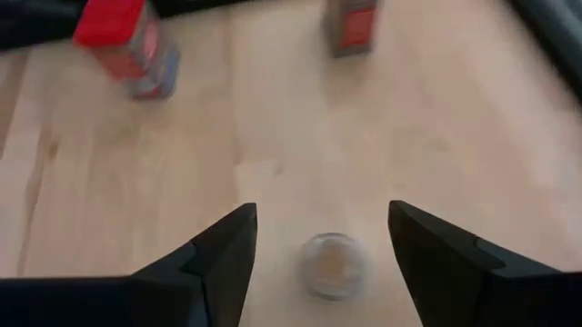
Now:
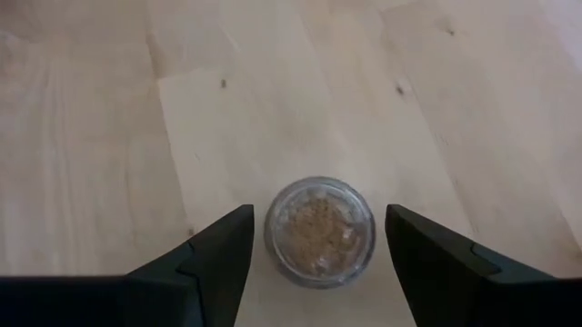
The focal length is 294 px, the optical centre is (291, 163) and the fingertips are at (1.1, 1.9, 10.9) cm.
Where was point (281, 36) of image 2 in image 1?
[320, 142]
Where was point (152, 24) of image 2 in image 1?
[237, 130]
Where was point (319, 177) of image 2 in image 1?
[335, 233]
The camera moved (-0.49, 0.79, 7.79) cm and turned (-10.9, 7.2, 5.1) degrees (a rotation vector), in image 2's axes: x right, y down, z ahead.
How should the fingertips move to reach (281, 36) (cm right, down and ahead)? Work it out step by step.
Match in image 1: (320, 142)
Lens distortion: small
With the camera's turn undone = (320, 142) rotated by (10.9, -7.2, -5.1) degrees = (279, 84)
Parallax in y = 84 − 36 = 48 px
Pixels from centre = 84 − 163 = -79 px
Depth = (focal length × move down − pixels from centre × move ahead) / parallax = (294 × 0.79 − (-79) × 7.79) / 48 = (232.26 − (-615.41)) / 48 = 847.67 / 48 = 17.7 cm
Right of the camera = (x − centre x) × depth / focal length = (281 − 291) × 17.7 / 294 = -0.6 cm
Down from the camera = (y − centre y) × depth / focal length = (36 − 163) × 17.7 / 294 = -7.6 cm
From the fingertips = (right, down, depth) − fingertips = (-0.6, -7.6, 17.7) − (1.1, 1.9, 10.9) = (-1.7, -9.5, 6.8) cm
Between the fingers? no
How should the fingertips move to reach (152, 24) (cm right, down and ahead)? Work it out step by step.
Match in image 1: (237, 130)
Lens distortion: small
With the camera's turn undone = (237, 130) rotated by (10.9, -7.2, -5.1) degrees = (189, 76)
Parallax in y = 76 − 24 = 52 px
Pixels from centre = 76 − 163 = -87 px
Depth = (focal length × move down − pixels from centre × move ahead) / parallax = (294 × 0.79 − (-87) × 7.79) / 52 = (232.26 − (-677.73)) / 52 = 909.99 / 52 = 17.5 cm
Right of the camera ≈ -8.4 cm
Down from the camera ≈ -8.4 cm
From the fingertips = (right, down, depth) − fingertips = (-8.4, -8.4, 17.5) − (1.1, 1.9, 10.9) = (-9.5, -10.3, 6.6) cm
Between the fingers? no
